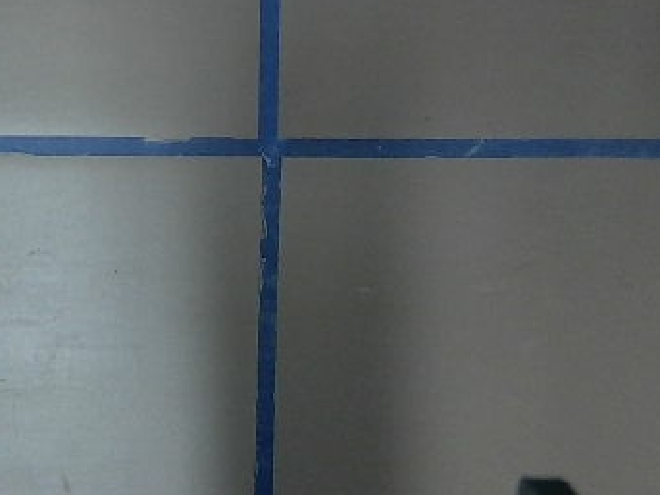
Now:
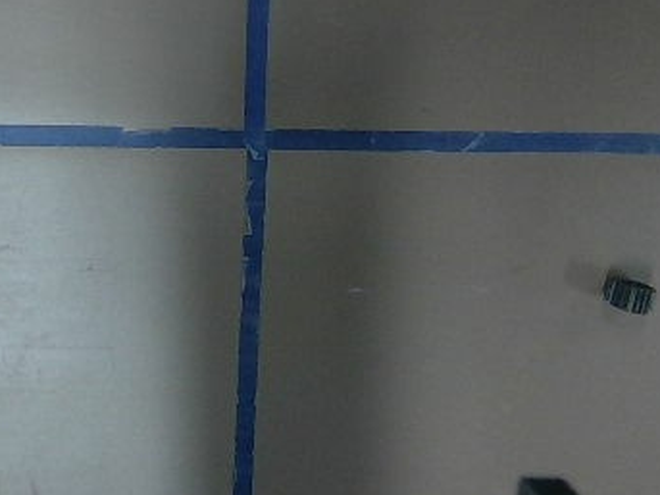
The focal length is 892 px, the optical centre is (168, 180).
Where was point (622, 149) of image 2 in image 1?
[616, 153]
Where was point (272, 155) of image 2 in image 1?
[285, 162]
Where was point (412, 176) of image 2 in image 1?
[418, 180]
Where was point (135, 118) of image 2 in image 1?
[157, 128]
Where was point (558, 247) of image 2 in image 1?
[558, 247]
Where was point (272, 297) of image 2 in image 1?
[287, 297]
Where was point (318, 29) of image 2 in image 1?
[327, 44]
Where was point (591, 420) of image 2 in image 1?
[595, 413]
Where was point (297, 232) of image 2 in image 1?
[310, 234]
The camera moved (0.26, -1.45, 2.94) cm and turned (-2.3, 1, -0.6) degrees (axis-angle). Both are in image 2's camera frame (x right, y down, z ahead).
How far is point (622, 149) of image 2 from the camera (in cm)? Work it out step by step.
Match in image 1: (616, 153)
Lens distortion: small
Without the rotation = (616, 153) rotated by (2.3, -1, 0.6) degrees = (598, 122)
Disparity in y = 122 − 149 = -27 px
Pixels from centre = 122 − 180 = -58 px
Depth = (focal length × move down − pixels from centre × move ahead) ÷ disparity = (892 × (-1.45) − (-58) × 2.94) ÷ (-27) = (-1293.4 − (-170.52)) ÷ (-27) = -1122.88 ÷ (-27) = 41.6 cm
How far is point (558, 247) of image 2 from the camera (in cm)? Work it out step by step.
Match in image 1: (558, 247)
Lens distortion: small
Without the rotation = (558, 247) rotated by (2.3, -1, 0.6) degrees = (538, 215)
Disparity in y = 215 − 247 = -32 px
Pixels from centre = 215 − 180 = 35 px
Depth = (focal length × move down − pixels from centre × move ahead) ÷ disparity = (892 × (-1.45) − 35 × 2.94) ÷ (-32) = (-1293.4 − 102.9) ÷ (-32) = -1396.3 ÷ (-32) = 43.6 cm
